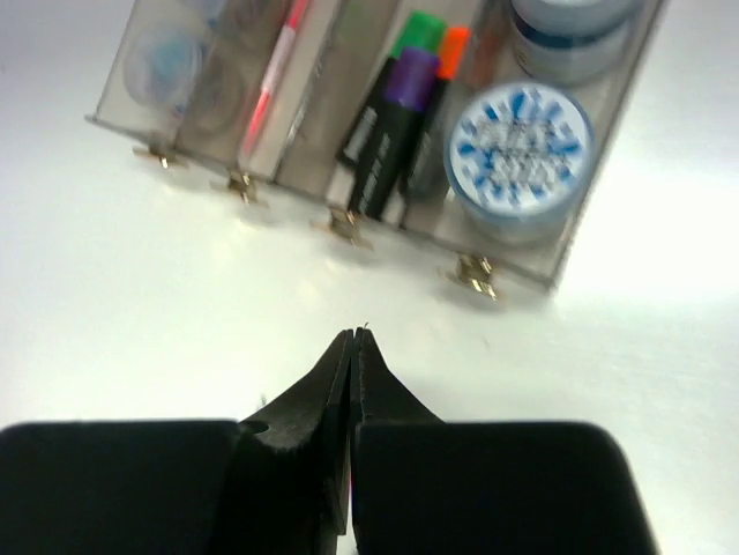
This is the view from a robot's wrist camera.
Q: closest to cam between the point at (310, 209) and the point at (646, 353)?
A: the point at (646, 353)
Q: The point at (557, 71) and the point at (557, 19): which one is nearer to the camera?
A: the point at (557, 19)
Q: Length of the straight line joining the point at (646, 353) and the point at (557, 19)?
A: 0.17 m
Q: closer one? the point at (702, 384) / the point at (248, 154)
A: the point at (702, 384)
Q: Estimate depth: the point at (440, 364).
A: 0.27 m
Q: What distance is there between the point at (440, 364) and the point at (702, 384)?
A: 0.13 m
